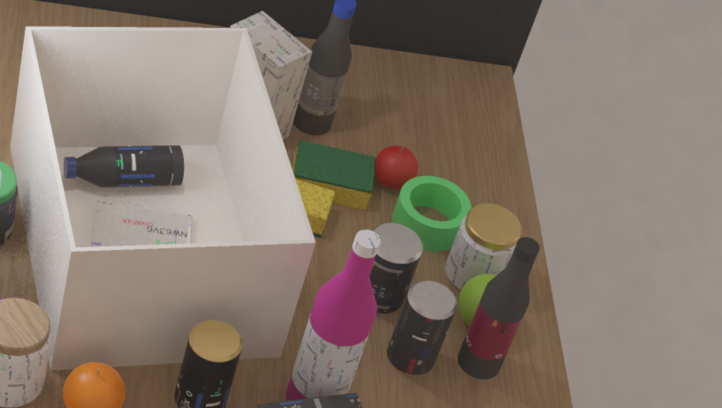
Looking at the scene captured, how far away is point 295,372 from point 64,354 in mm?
288

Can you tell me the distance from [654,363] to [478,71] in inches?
34.67

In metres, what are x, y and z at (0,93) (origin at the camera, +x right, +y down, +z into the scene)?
(-0.516, -0.159, 2.583)

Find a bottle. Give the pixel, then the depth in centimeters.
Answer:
[128, 166], 246.4 centimeters

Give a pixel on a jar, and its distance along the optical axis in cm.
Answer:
[483,243], 244.4 cm

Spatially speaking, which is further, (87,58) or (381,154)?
(381,154)

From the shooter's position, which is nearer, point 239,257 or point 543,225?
point 239,257

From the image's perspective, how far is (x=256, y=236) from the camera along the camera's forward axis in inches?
95.32

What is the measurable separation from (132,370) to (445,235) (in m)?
0.509

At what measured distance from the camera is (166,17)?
9.147ft

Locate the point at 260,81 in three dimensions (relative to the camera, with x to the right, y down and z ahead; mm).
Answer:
(-134, -163, 2391)

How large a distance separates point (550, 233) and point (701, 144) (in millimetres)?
519

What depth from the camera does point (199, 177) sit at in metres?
2.550

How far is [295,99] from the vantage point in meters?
2.597

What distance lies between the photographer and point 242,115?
8.109 feet

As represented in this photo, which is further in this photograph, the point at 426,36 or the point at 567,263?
the point at 567,263

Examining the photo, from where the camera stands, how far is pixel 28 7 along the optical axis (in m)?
2.728

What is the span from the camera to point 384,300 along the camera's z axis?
242.4 cm

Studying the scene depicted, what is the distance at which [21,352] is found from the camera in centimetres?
212.7
